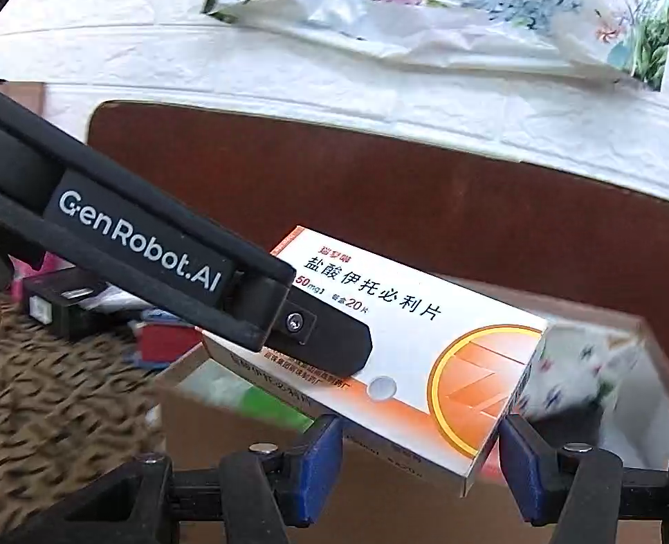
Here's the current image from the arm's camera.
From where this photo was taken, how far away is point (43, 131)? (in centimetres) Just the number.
7.9

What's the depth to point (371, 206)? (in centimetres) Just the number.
47.9

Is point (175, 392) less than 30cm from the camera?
Yes

